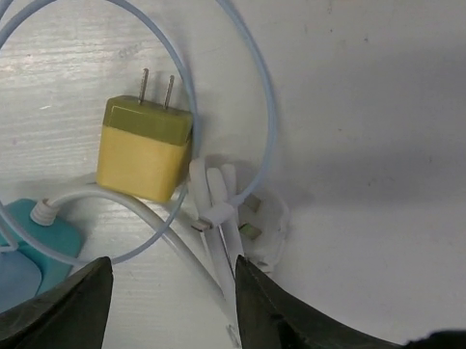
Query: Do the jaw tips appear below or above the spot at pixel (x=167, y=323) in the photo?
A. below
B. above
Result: B
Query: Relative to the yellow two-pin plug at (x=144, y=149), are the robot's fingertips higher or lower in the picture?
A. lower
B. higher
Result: A
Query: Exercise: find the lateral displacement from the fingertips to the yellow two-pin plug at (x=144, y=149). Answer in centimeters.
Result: left: 1.5 centimeters
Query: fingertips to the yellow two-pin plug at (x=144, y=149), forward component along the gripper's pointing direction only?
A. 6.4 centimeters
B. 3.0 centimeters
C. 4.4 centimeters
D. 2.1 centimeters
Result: A
